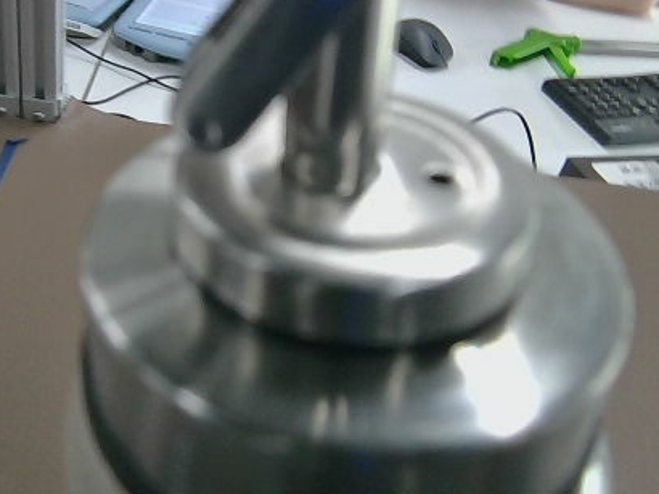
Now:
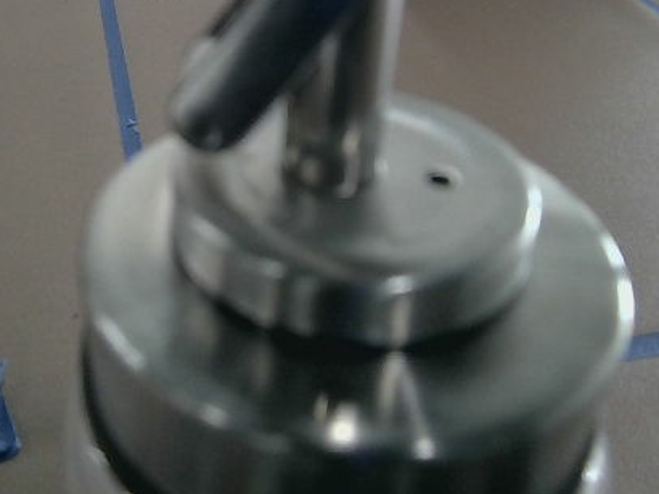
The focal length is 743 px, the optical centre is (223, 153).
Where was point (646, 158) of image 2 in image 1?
out of view
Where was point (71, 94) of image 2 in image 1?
hidden
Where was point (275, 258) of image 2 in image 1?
moved
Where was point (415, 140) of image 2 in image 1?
moved
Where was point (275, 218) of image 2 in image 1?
moved
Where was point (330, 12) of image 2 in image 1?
on the gripper
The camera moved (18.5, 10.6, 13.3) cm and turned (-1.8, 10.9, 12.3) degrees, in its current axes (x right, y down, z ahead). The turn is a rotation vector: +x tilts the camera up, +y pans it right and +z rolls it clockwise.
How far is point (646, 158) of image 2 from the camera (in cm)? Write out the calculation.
In image 1: out of view, so can't triangulate
Depth by eye ≈ 40.0 cm
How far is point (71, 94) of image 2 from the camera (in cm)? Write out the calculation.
In image 1: hidden, so can't triangulate
Depth by eye ≈ 41.5 cm
